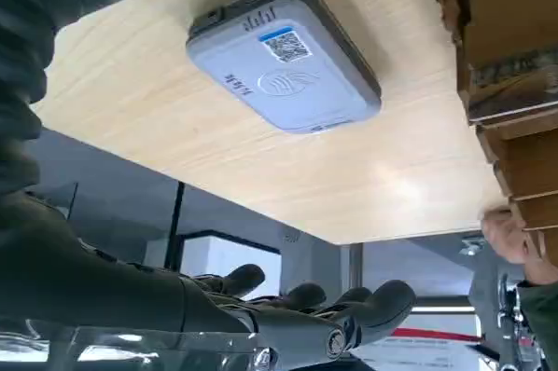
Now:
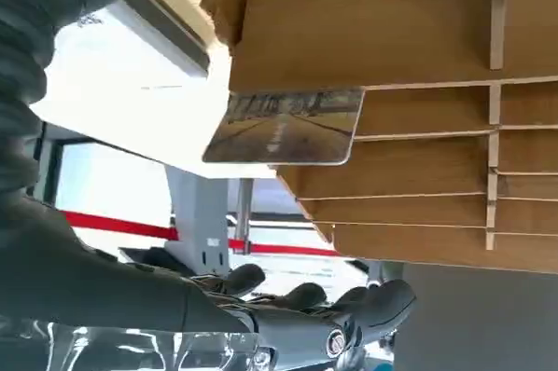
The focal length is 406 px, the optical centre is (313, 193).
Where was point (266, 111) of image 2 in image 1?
[522, 70]
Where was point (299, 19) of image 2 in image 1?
out of view
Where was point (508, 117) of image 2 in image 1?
out of view
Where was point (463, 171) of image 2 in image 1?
out of view
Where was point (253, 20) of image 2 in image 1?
[480, 1]
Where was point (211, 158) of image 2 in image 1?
[480, 115]
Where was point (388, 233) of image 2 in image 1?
out of view
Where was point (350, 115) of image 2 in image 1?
out of view
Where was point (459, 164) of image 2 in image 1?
out of view
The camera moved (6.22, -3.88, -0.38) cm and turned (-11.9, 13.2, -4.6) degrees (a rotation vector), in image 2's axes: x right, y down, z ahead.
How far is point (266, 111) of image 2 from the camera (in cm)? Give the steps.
Same point in image 1: (522, 70)
Lens distortion: small
With the camera's turn undone = (522, 70) rotated by (11.9, -13.2, 4.6) degrees = (438, 1)
Shift in x = 438 − 266 = 172 px
Pixels from centre = 438 − 313 = 125 px
Depth = (focal length × move right − pixels from centre × move ahead) ÷ shift = (406 × 6.22 − 125 × (-0.38)) ÷ 172 = (2525.32 − (-47.5)) ÷ 172 = 2572.82 ÷ 172 = 15.0 cm
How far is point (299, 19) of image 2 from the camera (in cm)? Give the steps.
Same point in image 1: out of view, so can't triangulate
Depth by eye ≈ 15.4 cm
